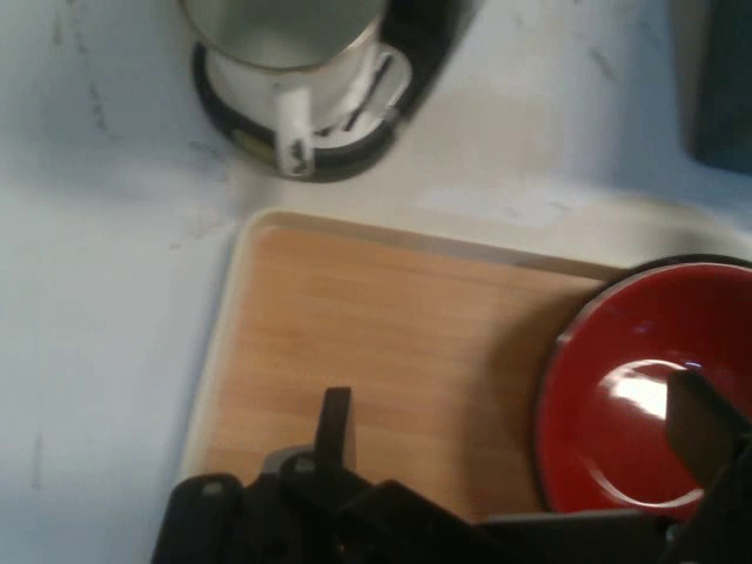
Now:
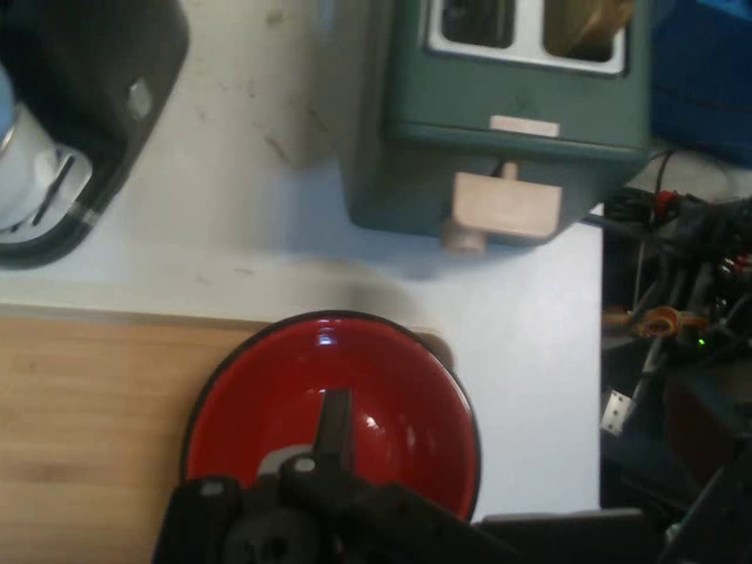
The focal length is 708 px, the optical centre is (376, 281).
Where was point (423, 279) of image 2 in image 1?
out of view
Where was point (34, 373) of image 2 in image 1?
[332, 297]
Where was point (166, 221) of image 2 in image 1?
[474, 140]
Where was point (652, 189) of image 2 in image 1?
out of view
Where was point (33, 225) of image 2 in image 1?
[345, 130]
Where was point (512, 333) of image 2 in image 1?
out of view
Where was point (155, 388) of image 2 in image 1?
[461, 328]
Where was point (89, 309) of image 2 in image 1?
[392, 232]
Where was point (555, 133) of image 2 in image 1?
out of view
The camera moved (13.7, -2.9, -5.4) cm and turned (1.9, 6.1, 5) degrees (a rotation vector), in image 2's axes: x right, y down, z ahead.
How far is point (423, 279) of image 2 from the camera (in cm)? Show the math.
In image 1: out of view, so can't triangulate
Depth by eye: about 46.1 cm
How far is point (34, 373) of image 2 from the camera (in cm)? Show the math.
In image 1: (332, 297)
Lens distortion: small
With the camera's turn undone = (332, 297) rotated by (-1.9, -6.1, -5) degrees = (258, 328)
Disparity in x = 258 - 34 = 224 px
Pixels from centre = 258 - 376 = -118 px
Depth = (focal length * move right - pixels from centre * move ahead) / disparity = (708 * 13.7 - (-118) * (-5.4)) / 224 = (9699.6 - 637.2) / 224 = 9062.4 / 224 = 40.5 cm
